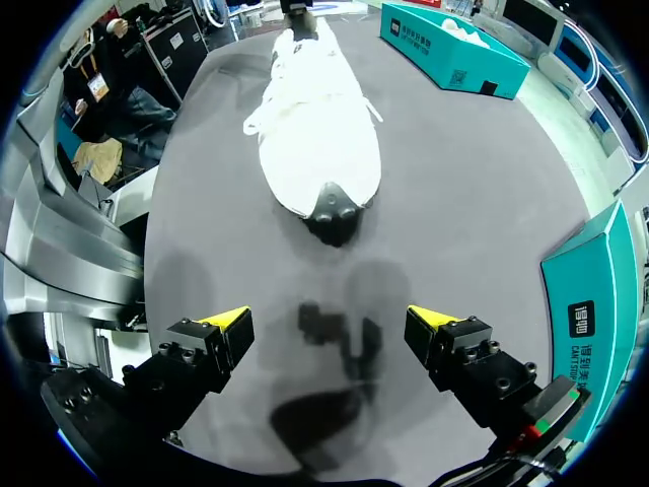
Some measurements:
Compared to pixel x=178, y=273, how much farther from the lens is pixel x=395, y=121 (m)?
The front-to-back separation from pixel x=178, y=273 back to pixel x=395, y=121 is 0.068 metres.
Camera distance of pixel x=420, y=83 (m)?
The camera is separated from pixel x=420, y=83 by 0.355 metres.
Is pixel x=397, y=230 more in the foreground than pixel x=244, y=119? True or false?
true
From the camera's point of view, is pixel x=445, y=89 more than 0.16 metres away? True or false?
true
